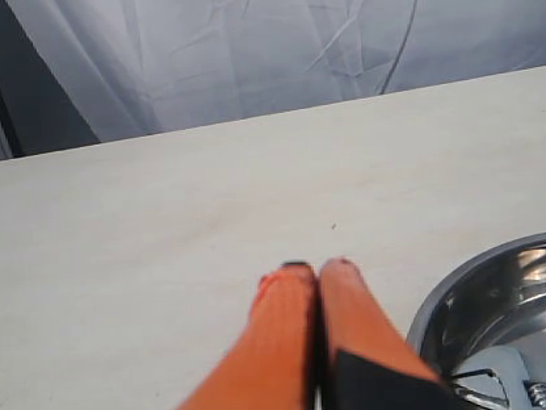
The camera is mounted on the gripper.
the bowl near 509,272 or the wrench near 542,402 nearer camera:
the wrench
the bowl near 509,272 → the spot at pixel 172,373 length:
21.6 cm
spatial distance the spot at pixel 164,142 to the wrench near 542,402:
49.6 cm
point-to-point distance the spot at pixel 32,381–the spot at pixel 484,356:
27.5 cm
measured depth of the spot at pixel 19,214:
62.3 cm
distance from the spot at pixel 19,214 to the spot at pixel 198,159:
17.4 cm
the spot at pixel 484,356 range from camera:
36.3 cm
